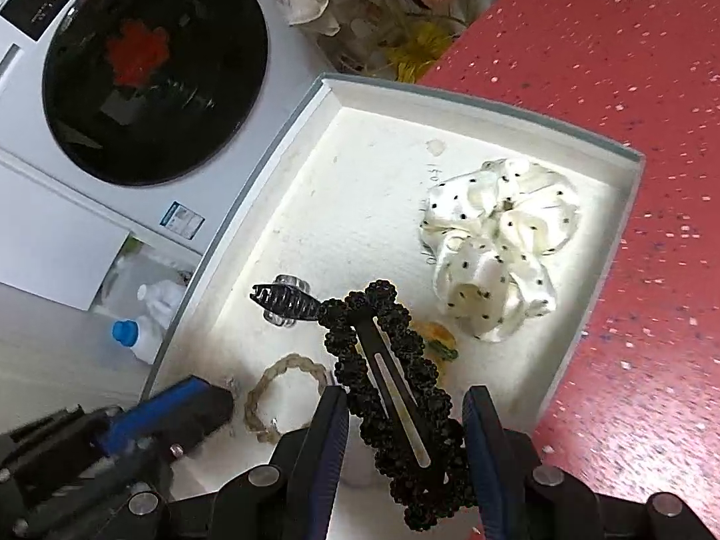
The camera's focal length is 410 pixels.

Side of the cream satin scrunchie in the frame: right.
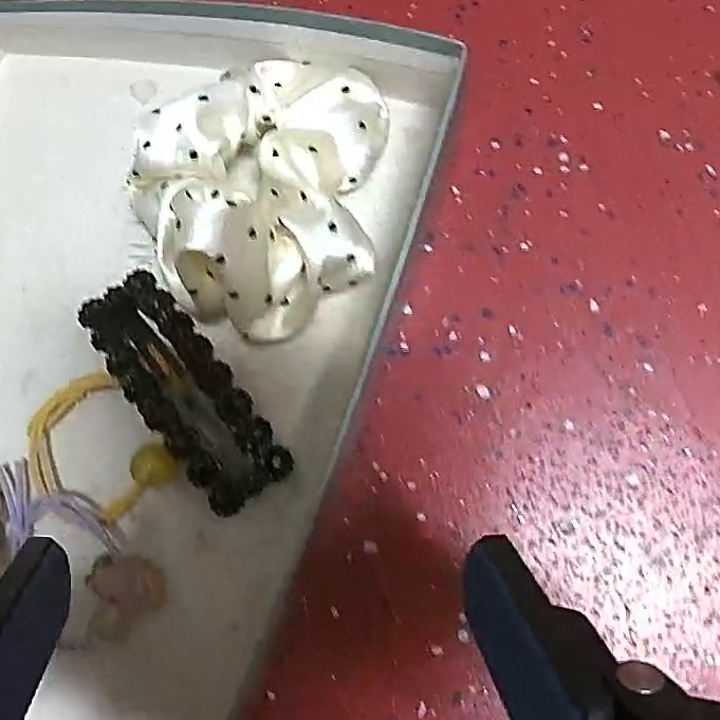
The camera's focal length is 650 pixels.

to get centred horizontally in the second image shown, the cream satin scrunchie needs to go right.
